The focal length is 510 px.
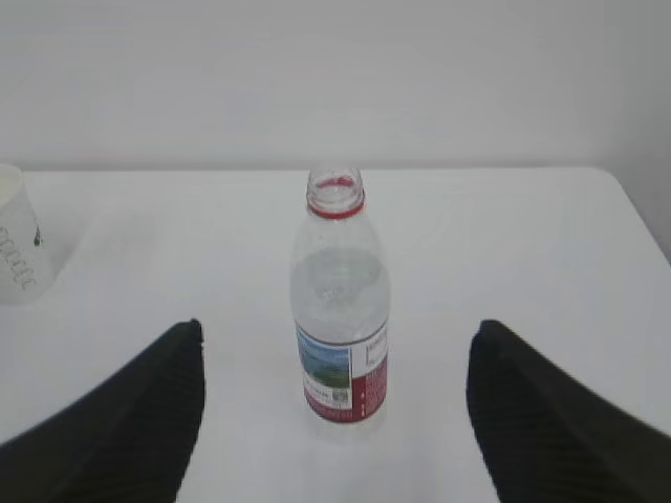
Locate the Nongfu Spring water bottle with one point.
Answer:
(339, 313)

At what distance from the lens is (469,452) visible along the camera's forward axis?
0.373 metres

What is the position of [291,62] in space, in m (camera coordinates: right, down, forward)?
(-0.050, -0.187, 0.568)

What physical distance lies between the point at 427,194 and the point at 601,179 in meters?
0.218

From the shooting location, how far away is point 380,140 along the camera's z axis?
633 millimetres

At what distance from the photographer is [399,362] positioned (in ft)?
1.423

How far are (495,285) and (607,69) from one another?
28.1 cm

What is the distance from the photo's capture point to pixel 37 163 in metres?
0.660

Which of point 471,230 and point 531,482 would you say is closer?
point 531,482

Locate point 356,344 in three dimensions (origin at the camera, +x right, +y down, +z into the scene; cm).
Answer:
(1.2, 6.8, 31.2)

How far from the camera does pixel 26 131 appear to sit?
2.062ft

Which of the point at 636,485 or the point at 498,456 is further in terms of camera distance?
the point at 498,456

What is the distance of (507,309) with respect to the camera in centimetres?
47.8

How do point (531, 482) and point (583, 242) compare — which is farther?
point (583, 242)

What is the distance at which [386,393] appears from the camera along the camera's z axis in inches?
16.18

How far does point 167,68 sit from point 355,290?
1.319 feet

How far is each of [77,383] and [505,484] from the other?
41.3 centimetres

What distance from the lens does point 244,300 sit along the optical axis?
491mm
